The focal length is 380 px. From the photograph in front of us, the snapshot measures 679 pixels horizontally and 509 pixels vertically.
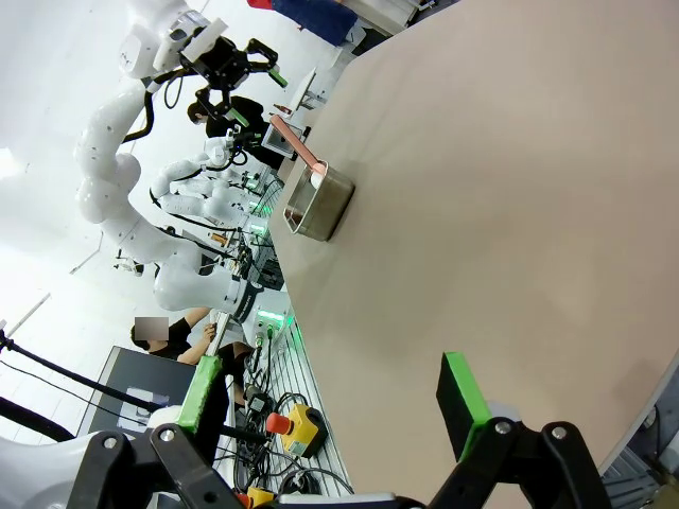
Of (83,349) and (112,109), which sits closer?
(112,109)

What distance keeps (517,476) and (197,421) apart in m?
0.094

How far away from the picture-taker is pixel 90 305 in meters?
4.211

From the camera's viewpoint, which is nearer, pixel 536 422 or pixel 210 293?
pixel 536 422

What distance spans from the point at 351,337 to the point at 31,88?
19.244ft

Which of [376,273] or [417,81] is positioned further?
[417,81]

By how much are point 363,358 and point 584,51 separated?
36.1 cm

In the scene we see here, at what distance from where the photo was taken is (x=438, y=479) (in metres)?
0.230

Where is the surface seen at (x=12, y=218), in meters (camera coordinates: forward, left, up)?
(3.961, 4.614, 0.607)

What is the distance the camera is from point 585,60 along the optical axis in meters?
0.240

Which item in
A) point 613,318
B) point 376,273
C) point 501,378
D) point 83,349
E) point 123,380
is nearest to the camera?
point 613,318

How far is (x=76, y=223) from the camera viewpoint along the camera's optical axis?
14.422ft

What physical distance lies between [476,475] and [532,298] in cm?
17.8

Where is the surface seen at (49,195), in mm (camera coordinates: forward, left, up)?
(4137, 3980, 909)

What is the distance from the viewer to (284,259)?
83.6 centimetres

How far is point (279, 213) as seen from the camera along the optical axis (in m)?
1.104

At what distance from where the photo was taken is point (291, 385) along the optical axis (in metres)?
0.924

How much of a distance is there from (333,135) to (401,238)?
56.5 centimetres

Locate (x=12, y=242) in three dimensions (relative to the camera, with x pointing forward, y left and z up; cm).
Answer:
(404.1, 468.1, 28.2)

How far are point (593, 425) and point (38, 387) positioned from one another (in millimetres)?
4240

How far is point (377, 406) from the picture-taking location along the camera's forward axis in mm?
330

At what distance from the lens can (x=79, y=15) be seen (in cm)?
364.7

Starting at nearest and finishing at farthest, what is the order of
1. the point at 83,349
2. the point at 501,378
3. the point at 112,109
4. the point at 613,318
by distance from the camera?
the point at 613,318
the point at 501,378
the point at 112,109
the point at 83,349
